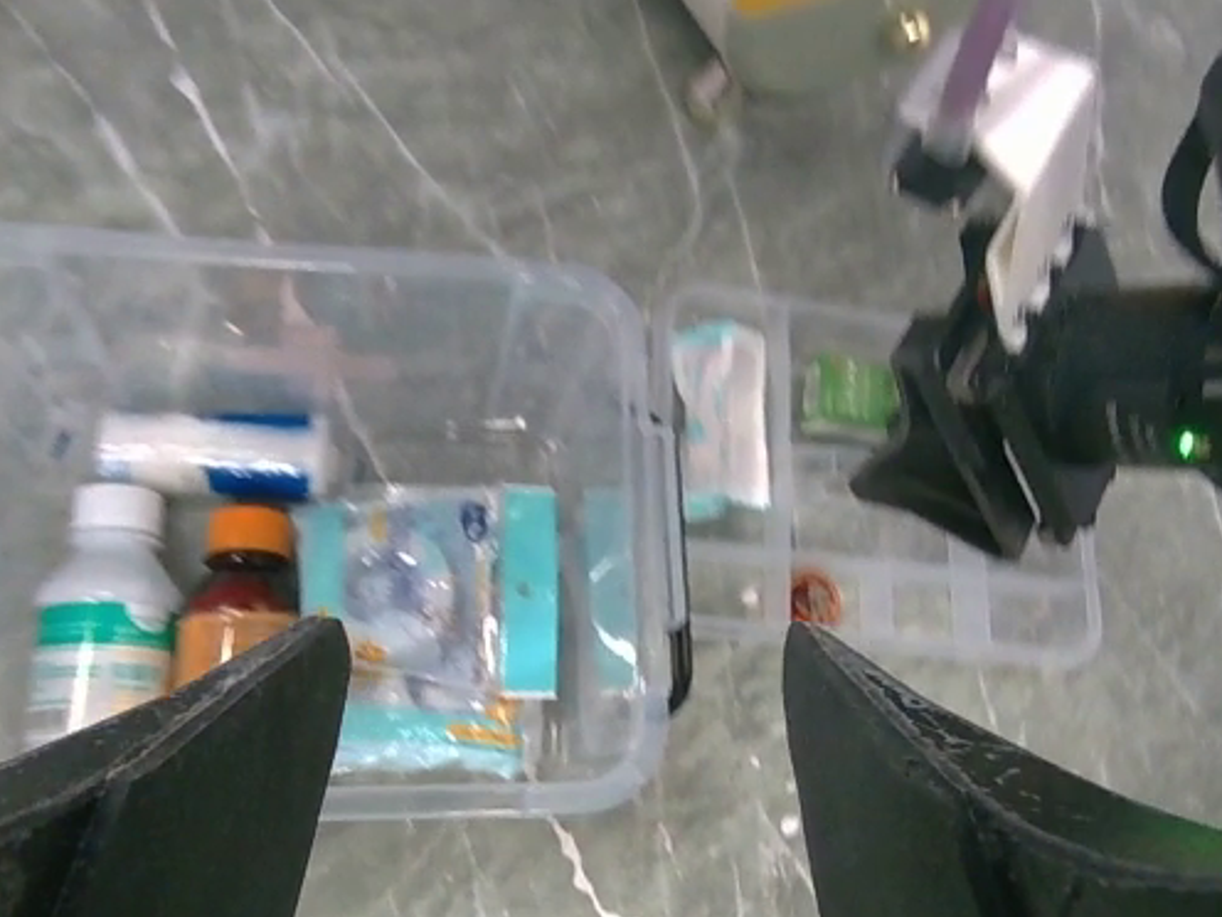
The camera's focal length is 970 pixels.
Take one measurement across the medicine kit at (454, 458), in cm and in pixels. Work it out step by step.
True size ≈ 16.1 cm
Edge pixels: (453, 258), (457, 815)
Size in pixels = sqrt((457 - 453)^2 + (815 - 258)^2) = 557 px
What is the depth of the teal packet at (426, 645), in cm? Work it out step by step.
True size ≈ 10.2 cm
Edge pixels: (426, 489), (426, 770)
Size in pixels = 770 - 489 = 281 px
Distance = focal length * true size / size in pixels = 970 * 10.2 / 281 = 35.2 cm
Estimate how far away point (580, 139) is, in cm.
46.2
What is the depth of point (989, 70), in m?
0.25
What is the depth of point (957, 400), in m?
0.29
